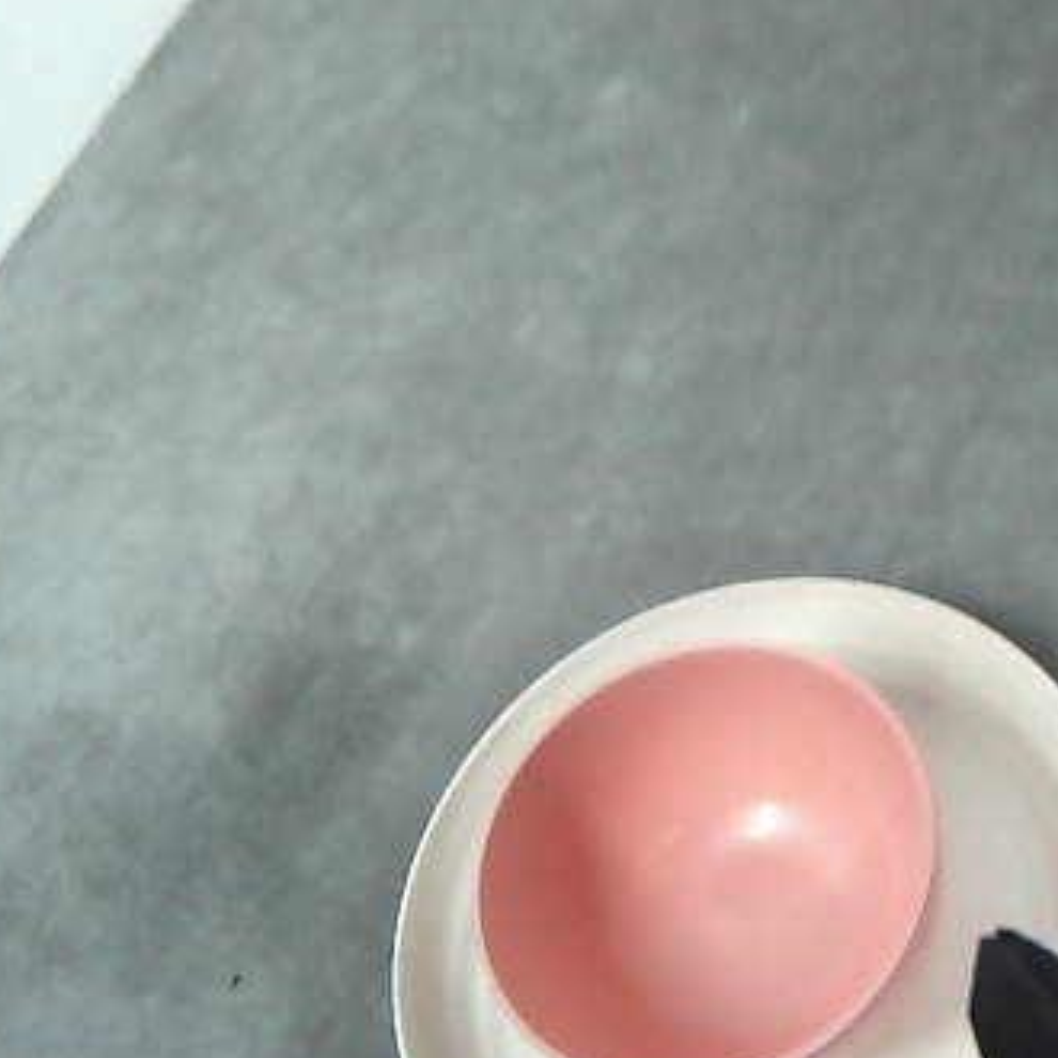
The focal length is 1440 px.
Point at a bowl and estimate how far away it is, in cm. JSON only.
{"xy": [713, 844], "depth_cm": 41.3}
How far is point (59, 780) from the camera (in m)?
0.595
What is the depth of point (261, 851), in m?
0.513
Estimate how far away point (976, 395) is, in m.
0.460
